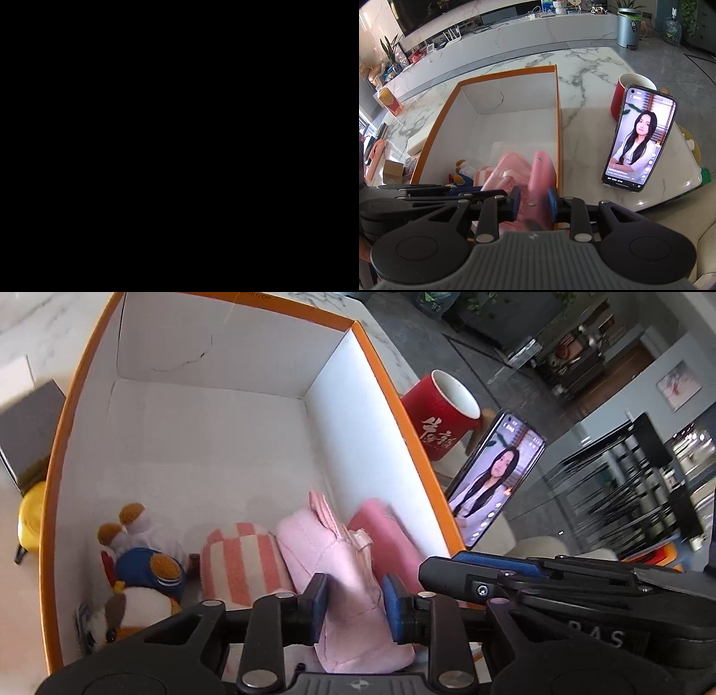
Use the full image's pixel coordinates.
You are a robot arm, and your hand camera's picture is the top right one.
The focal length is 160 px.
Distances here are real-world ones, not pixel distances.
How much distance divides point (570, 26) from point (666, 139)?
1.761m

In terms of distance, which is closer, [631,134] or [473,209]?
[473,209]

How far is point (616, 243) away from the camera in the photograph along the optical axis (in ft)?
0.165

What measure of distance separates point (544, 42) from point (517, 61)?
1.273m

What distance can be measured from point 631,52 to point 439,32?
7.193 feet

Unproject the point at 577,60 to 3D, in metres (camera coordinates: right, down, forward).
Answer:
(0.145, -0.310, 0.494)

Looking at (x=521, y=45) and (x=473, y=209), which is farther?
(x=521, y=45)

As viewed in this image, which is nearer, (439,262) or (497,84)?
(439,262)

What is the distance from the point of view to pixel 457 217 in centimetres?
6.7

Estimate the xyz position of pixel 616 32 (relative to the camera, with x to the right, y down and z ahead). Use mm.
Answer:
(922, -1347, 1350)

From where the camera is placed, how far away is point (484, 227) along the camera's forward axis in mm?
63

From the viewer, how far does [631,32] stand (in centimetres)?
113.9

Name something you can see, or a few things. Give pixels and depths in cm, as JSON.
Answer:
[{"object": "white marble counter", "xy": [586, 124], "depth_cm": 33.8}, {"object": "lit smartphone", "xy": [640, 140], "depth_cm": 18.6}]

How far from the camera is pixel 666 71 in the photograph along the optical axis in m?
1.044

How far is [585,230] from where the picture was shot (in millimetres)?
61

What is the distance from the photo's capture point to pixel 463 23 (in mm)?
1378

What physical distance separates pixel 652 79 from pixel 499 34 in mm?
1517

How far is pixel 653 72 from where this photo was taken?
41.51 inches
